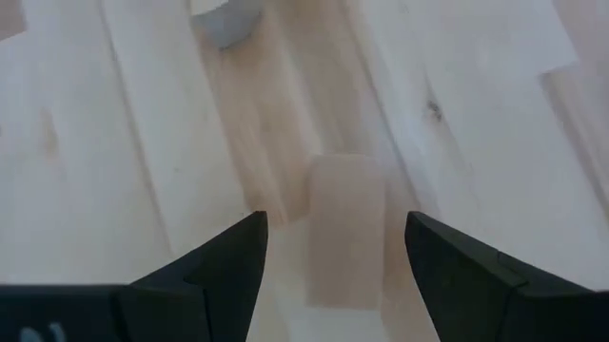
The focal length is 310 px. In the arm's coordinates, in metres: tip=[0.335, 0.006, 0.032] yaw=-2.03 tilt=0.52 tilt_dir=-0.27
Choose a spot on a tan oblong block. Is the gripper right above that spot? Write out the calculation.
Tan oblong block: pixel (344, 231)
Going straight down, the gripper lands at: (340, 224)
Offset right in the picture ≈ 0.002 m
Offset up in the picture ≈ -0.004 m
Picture right, in the arm's axes = (cos(yaw), sin(yaw)) = (cos(-2.03), sin(-2.03)) = (-0.443, -0.896)
Picture up, in the arm's axes = (-sin(yaw), cos(yaw)) = (0.896, -0.443)
Move = offset right * picture right + offset up * picture up = 0.002 * (-0.443, -0.896) + (-0.004) * (0.896, -0.443) = (-0.004, 0.000) m
New position = tip + move = (0.335, 0.006) + (-0.004, 0.000) = (0.331, 0.006) m
Distance to move = sqrt((-0.004)^2 + 0.000^2) = 0.004 m
Lined up (within 0.02 m)? 0.004 < 0.02, so yes
